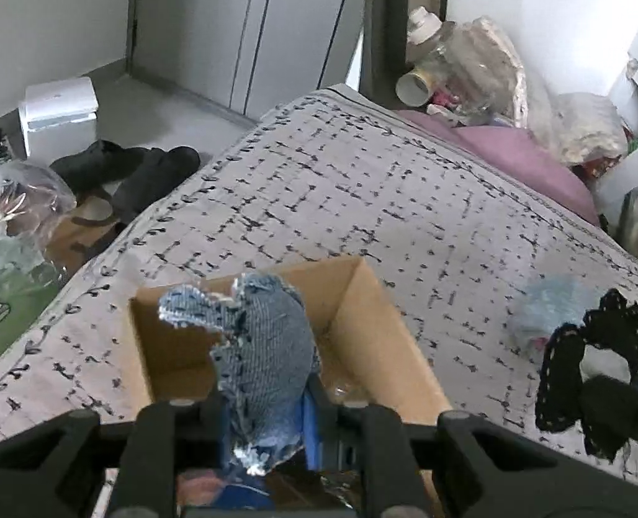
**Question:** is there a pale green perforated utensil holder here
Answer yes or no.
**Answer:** No

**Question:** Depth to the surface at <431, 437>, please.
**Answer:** 9.5 centimeters

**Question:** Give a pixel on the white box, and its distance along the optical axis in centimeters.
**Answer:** <58, 115>, 99.5 centimeters

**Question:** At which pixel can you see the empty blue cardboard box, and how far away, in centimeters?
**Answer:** No empty blue cardboard box in view

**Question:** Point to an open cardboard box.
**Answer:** <374, 319>

